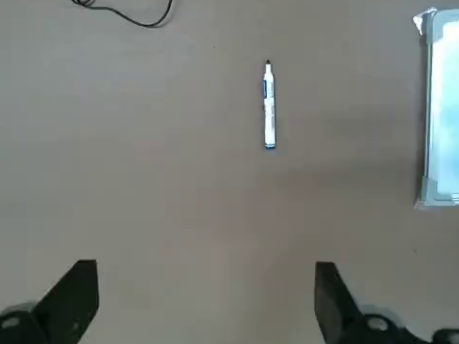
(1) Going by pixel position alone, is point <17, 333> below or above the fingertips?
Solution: Below.
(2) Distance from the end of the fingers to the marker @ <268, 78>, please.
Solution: ~0.448 m.
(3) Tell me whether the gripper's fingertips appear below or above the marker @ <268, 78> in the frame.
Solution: Below.
